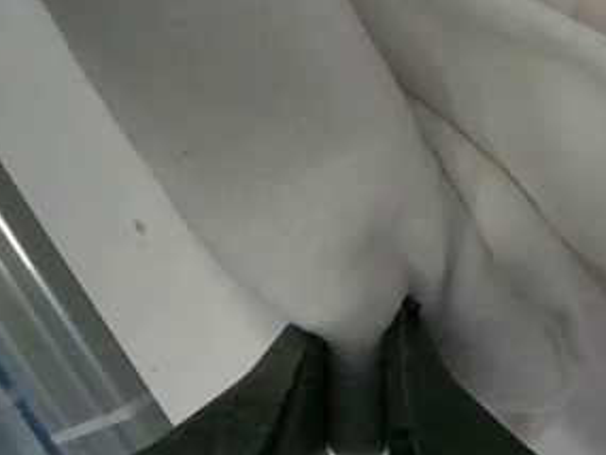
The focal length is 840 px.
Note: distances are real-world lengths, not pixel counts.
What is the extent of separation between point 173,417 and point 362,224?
0.153 m

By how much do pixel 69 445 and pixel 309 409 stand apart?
0.738ft

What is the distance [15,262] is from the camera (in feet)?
0.895

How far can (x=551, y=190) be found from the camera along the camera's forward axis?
123mm

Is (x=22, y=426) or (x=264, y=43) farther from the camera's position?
(x=22, y=426)

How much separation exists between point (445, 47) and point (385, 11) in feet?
0.036

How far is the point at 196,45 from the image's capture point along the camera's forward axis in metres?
0.120

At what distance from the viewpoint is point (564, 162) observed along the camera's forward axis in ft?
0.393

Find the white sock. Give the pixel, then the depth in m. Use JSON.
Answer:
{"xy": [417, 113], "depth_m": 0.131}

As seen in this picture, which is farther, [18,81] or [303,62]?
[18,81]

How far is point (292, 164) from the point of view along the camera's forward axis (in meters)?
0.123

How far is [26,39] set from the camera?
21.4 centimetres

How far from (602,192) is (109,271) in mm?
159

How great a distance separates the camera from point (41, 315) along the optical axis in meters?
0.278

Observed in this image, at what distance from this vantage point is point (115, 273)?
24.0 centimetres

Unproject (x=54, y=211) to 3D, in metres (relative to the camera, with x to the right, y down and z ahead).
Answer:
(-0.070, -0.005, 0.246)

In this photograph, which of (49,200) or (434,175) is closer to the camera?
(434,175)

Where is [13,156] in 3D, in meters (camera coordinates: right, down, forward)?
(-0.081, -0.020, 0.246)
